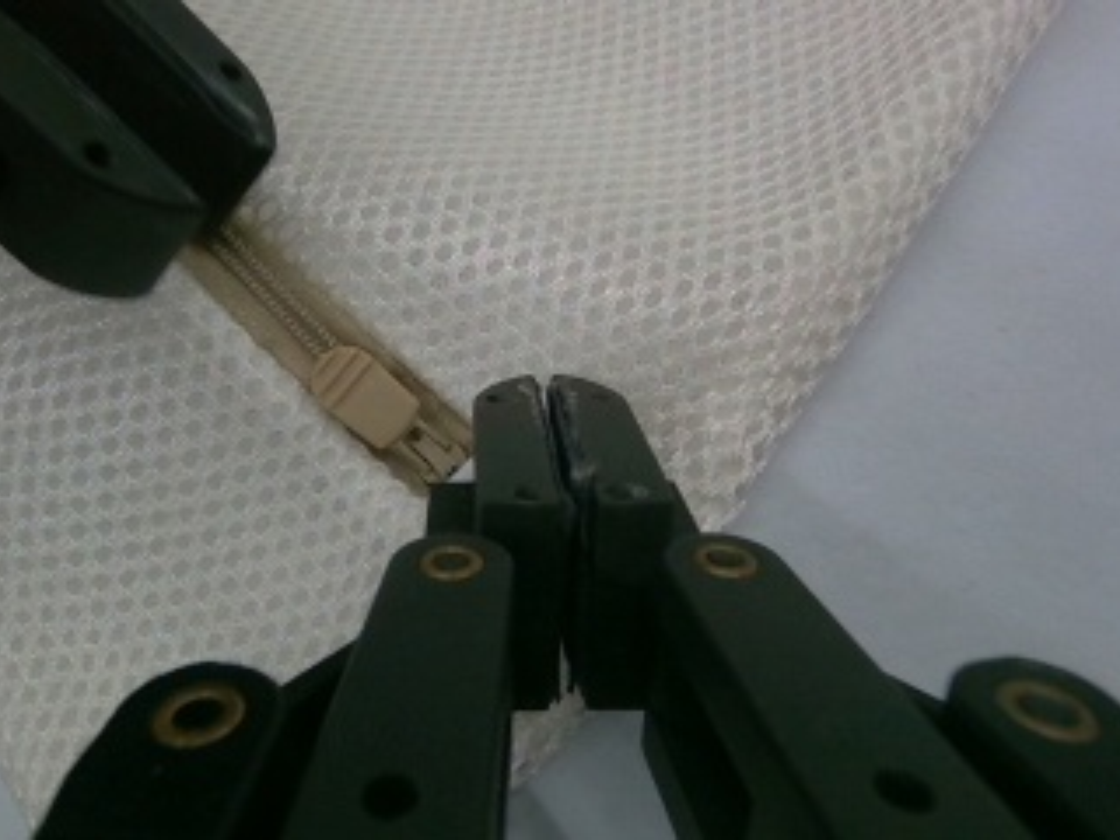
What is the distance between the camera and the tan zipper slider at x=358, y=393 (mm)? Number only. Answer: 102
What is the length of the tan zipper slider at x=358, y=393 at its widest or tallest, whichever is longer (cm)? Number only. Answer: 2.4
